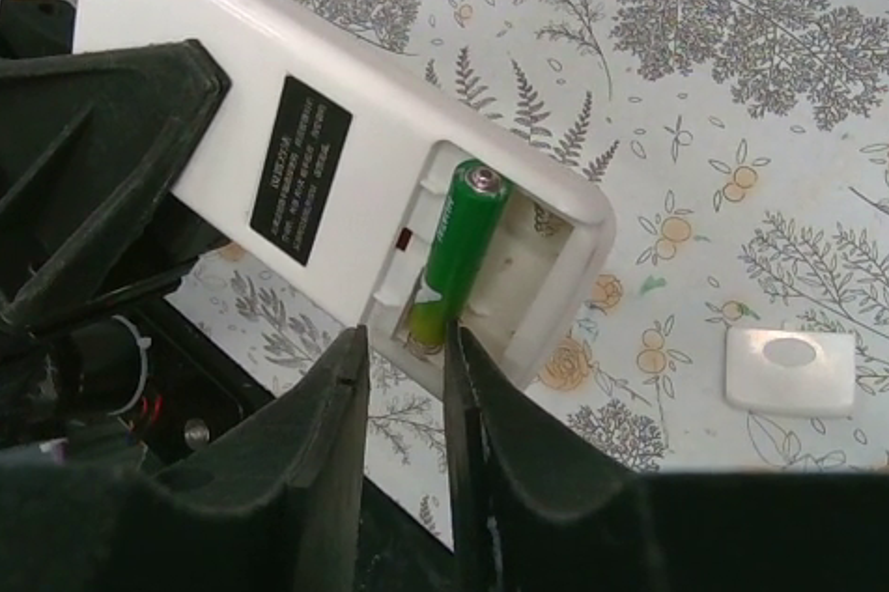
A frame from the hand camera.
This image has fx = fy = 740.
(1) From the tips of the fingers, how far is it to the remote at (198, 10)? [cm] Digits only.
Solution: 8.0
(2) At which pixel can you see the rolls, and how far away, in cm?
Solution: Not in the image
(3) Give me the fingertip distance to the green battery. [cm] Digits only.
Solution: 2.9
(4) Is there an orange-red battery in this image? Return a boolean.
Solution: False
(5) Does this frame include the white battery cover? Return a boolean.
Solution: True
